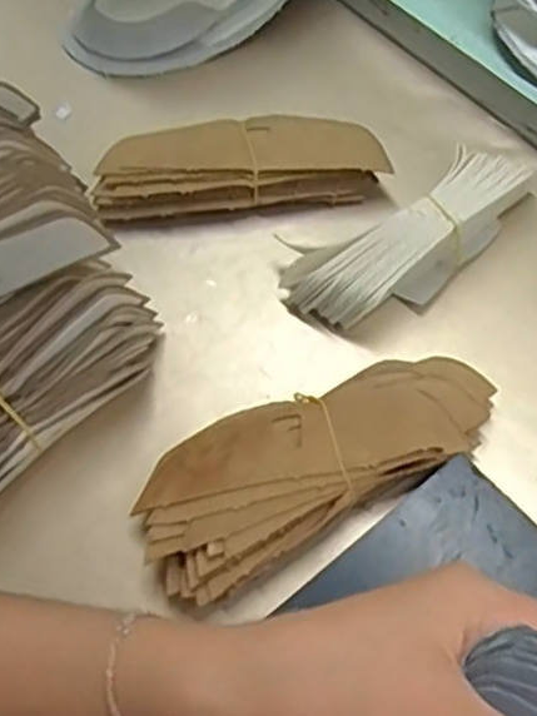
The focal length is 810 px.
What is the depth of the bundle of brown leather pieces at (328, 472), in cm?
48.3
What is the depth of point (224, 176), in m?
0.572
